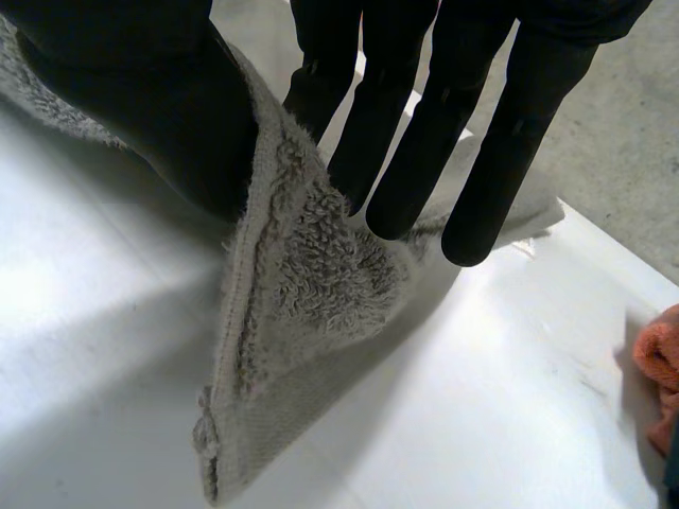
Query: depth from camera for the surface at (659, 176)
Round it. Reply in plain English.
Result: The surface at (659, 176) appears at a camera distance of 50cm.
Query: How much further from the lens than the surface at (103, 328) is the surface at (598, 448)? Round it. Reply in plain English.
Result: The distance from the camera to the surface at (598, 448) exceeds that to the surface at (103, 328) by 7cm.
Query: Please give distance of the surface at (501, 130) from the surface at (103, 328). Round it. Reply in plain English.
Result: The Euclidean distance from the surface at (501, 130) to the surface at (103, 328) measures 13cm.
